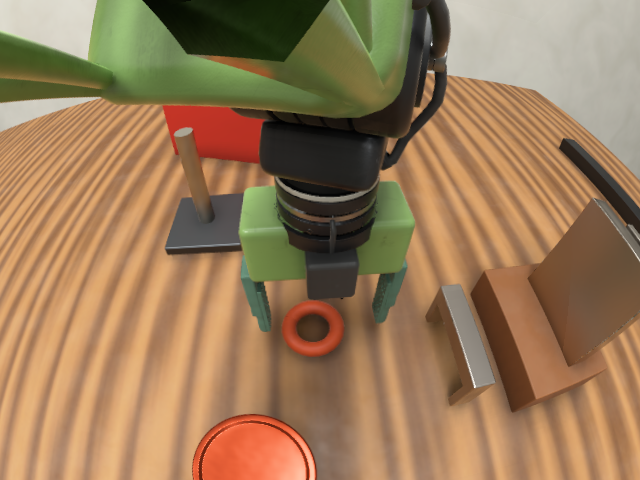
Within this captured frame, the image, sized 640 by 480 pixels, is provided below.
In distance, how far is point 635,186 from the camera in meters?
0.590

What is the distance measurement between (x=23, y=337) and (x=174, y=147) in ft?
1.471

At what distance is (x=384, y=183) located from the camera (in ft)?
0.728

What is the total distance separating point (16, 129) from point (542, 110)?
6.813 feet

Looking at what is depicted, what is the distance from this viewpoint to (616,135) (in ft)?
6.249

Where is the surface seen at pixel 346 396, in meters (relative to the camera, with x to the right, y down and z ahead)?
(0.026, 0.154, 0.289)

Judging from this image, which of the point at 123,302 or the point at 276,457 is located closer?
the point at 276,457

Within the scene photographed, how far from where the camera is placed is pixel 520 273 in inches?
13.01

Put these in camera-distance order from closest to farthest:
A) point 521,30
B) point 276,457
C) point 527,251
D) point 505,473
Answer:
1. point 276,457
2. point 505,473
3. point 527,251
4. point 521,30

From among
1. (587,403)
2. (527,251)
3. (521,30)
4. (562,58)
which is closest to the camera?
(587,403)

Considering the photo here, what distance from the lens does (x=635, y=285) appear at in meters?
0.181

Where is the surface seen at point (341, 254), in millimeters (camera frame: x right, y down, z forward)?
(13, 9, 190)

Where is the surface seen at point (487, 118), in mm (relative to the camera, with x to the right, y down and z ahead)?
(462, -335, 758)

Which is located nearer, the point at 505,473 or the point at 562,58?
the point at 505,473

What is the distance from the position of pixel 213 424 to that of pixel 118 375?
12.8cm

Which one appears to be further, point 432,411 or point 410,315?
point 410,315

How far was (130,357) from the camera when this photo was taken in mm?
305

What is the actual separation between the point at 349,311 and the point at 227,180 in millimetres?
318

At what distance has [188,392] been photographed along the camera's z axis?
0.935ft

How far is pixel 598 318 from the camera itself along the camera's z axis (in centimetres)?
21.8

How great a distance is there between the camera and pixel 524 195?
51.9 centimetres

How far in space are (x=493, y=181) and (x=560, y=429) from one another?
448mm

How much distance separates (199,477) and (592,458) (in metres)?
0.399
